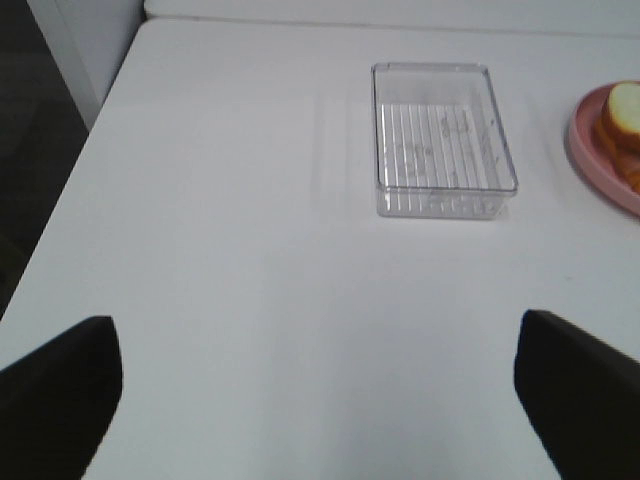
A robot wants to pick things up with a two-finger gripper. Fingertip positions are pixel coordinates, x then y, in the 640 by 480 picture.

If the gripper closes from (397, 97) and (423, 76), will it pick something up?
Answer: No

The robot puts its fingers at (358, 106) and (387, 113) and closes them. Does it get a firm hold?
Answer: Yes

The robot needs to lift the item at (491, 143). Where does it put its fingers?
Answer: [[361, 139], [384, 140]]

